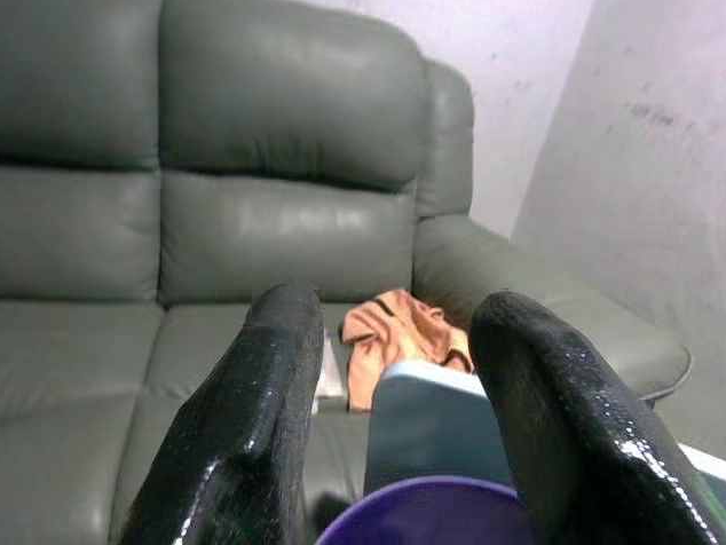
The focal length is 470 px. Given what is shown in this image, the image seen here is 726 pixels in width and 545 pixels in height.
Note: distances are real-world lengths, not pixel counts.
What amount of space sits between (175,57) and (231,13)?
135 mm

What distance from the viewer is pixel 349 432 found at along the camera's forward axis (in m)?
0.63

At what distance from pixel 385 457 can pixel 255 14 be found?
820mm

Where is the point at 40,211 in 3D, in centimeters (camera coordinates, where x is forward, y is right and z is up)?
(82.1, -57.8, 11.0)

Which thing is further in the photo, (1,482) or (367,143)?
(367,143)

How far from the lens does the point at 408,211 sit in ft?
3.35

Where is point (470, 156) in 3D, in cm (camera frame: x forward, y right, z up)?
(110.8, 25.7, 27.9)

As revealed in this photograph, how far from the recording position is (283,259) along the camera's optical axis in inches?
35.27

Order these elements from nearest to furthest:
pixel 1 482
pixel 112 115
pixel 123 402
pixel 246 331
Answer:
1. pixel 246 331
2. pixel 1 482
3. pixel 123 402
4. pixel 112 115

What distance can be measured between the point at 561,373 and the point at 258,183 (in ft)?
2.97

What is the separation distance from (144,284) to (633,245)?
3.577 ft

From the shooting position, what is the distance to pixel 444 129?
3.459 ft

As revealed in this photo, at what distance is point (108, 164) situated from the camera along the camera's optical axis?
0.86 m

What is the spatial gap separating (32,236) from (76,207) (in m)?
0.09

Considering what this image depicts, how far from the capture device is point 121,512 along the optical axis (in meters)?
0.49

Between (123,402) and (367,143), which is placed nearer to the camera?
(123,402)

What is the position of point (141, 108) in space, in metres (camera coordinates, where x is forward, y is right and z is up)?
(0.843, -0.407, 0.302)

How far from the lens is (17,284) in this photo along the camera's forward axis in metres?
0.81

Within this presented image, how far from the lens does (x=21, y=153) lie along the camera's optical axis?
828mm

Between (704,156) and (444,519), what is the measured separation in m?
0.96

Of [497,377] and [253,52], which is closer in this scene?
[497,377]

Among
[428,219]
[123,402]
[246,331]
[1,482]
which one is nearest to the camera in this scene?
[246,331]

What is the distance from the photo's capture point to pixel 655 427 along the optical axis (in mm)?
59
